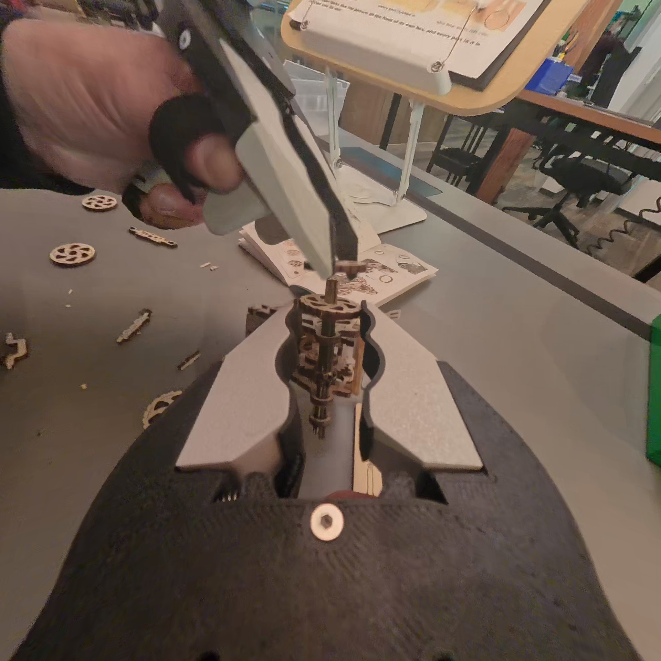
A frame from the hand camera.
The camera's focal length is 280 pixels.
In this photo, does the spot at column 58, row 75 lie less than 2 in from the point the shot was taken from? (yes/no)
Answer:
no
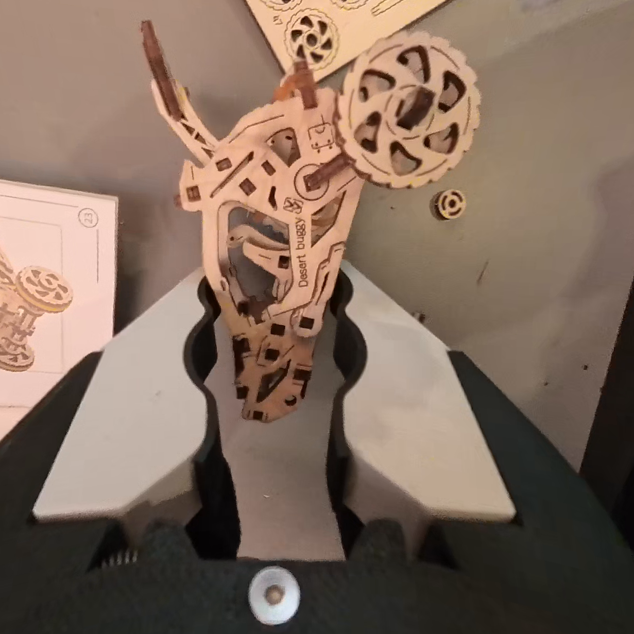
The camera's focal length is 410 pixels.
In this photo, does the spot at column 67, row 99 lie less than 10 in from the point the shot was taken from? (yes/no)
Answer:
yes
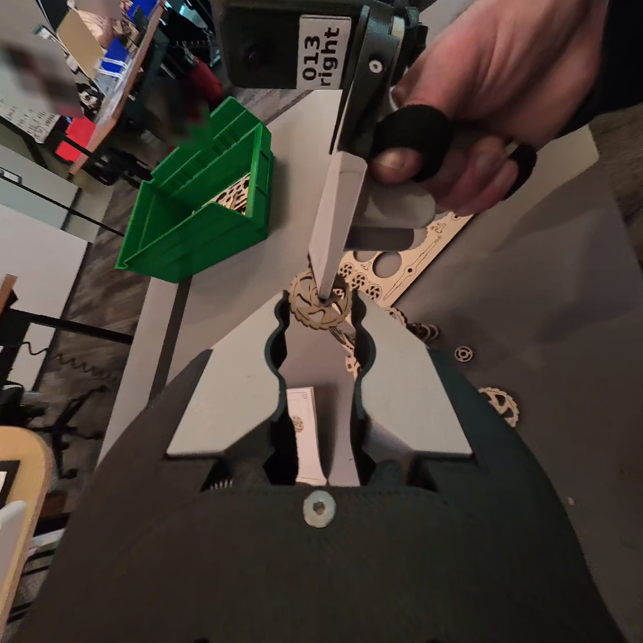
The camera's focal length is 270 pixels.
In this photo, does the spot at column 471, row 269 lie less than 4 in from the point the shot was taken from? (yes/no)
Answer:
no
